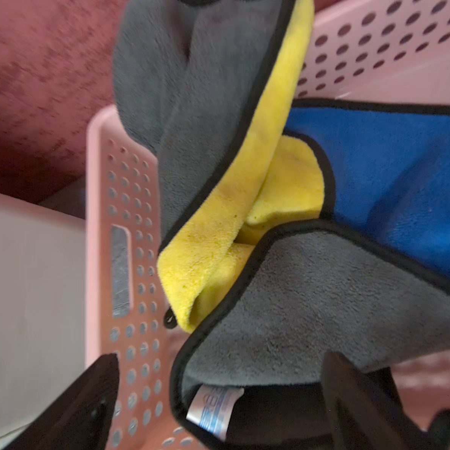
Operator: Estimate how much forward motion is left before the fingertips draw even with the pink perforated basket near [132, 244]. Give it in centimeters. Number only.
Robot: 13.8
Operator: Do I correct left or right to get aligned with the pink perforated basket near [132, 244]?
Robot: left
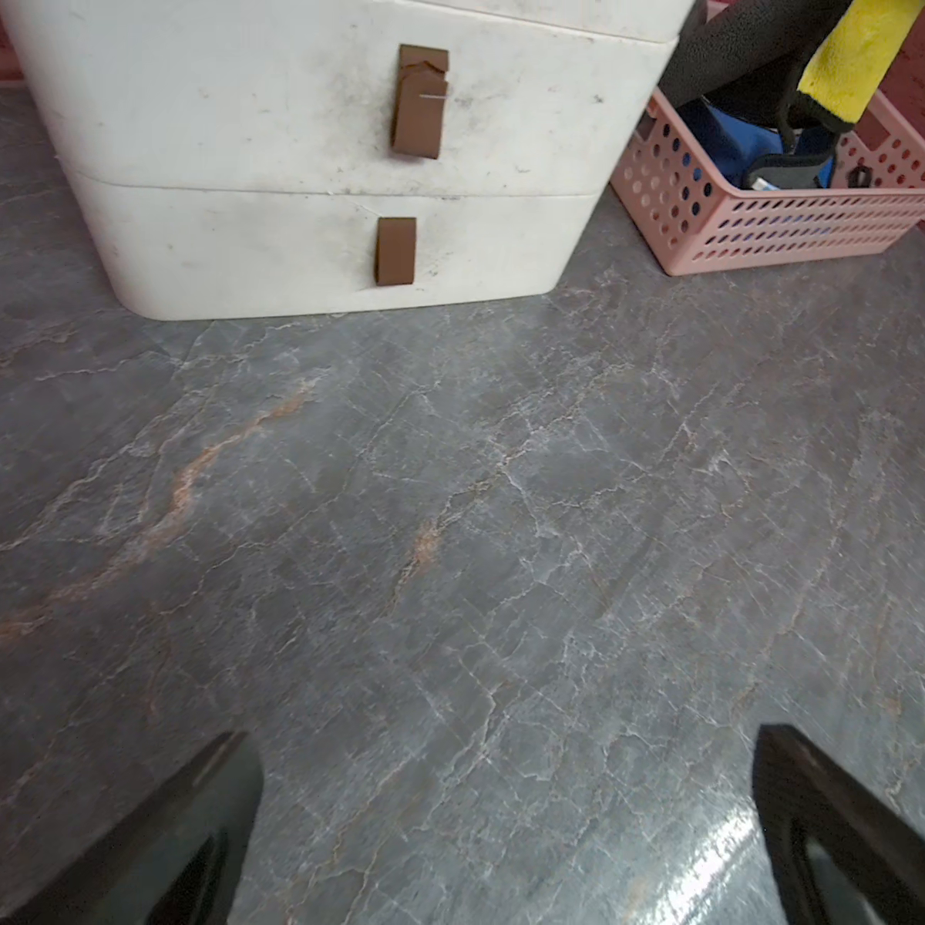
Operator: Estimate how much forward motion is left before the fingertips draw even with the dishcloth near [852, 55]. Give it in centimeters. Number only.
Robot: 34.7
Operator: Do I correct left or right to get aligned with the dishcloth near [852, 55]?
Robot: right
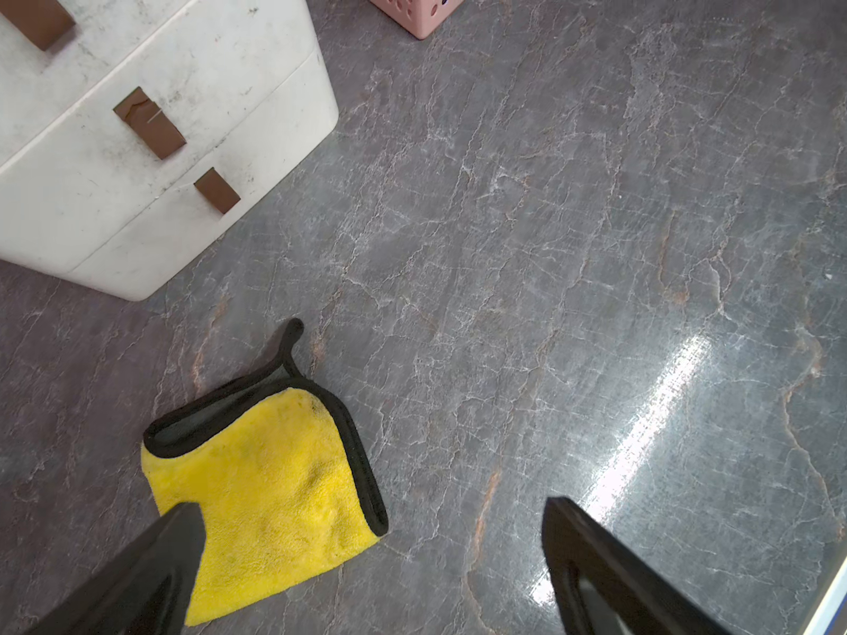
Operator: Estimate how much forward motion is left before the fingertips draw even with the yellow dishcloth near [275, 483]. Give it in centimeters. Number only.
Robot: 12.5
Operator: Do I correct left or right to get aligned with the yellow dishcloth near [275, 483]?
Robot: left
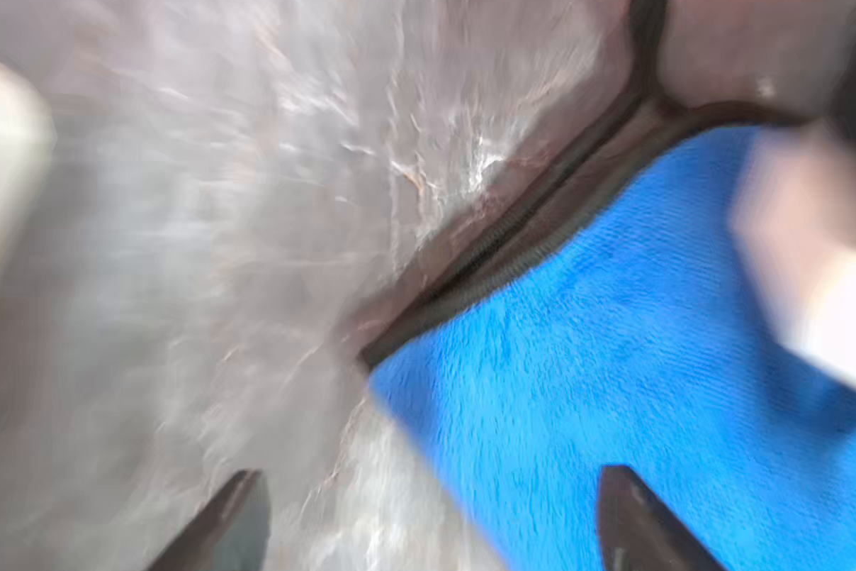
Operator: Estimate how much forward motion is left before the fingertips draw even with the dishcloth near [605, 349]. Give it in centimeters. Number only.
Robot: 6.7
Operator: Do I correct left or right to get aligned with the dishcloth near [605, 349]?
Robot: right
